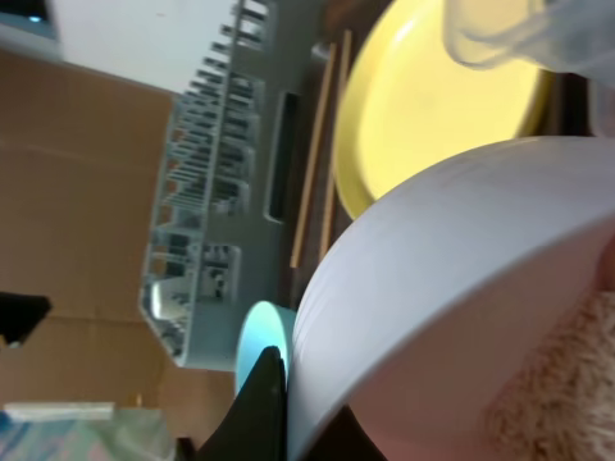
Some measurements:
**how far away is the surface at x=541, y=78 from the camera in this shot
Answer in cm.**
I'd estimate 20 centimetres.

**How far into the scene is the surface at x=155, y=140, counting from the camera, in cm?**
Approximately 105 centimetres.

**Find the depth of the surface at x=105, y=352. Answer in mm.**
Depth: 989 millimetres.

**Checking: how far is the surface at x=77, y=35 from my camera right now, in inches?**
33 inches from the camera.

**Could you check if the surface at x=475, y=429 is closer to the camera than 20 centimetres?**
yes

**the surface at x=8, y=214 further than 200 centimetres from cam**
no

